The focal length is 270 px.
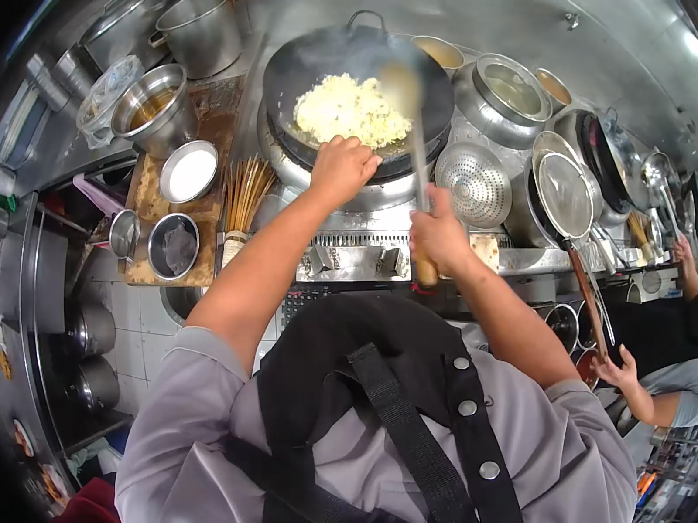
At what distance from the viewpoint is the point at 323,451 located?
14.4 centimetres

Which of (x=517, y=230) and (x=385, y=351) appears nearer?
(x=385, y=351)

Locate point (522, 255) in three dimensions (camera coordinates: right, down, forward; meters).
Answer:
(0.478, -0.015, 0.633)

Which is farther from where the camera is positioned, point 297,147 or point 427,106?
point 297,147

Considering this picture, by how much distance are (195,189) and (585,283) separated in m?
0.944

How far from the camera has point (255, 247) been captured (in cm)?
30.5

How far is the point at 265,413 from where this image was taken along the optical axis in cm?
16.3

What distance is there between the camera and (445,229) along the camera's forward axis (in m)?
0.335

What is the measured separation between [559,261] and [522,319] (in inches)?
22.48

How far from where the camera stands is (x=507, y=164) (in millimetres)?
686

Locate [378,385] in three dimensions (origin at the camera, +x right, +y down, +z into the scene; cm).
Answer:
(2.0, 8.8, 17.5)

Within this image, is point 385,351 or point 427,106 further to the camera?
point 427,106

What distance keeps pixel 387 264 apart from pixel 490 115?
1.948ft

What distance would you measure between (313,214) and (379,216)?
70.5cm

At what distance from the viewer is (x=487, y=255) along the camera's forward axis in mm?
565

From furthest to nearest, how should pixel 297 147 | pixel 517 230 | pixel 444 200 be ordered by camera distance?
pixel 517 230 > pixel 297 147 > pixel 444 200

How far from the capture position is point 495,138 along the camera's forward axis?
0.719 m

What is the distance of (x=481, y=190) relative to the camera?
0.664 m

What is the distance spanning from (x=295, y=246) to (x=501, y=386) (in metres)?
0.289

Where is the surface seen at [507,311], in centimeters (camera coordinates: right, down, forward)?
(20.1, 6.6, 29.5)

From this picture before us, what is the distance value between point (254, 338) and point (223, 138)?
57.4cm

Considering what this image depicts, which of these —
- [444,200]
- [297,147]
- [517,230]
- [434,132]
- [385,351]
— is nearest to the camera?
[385,351]

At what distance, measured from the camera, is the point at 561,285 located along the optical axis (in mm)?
1455
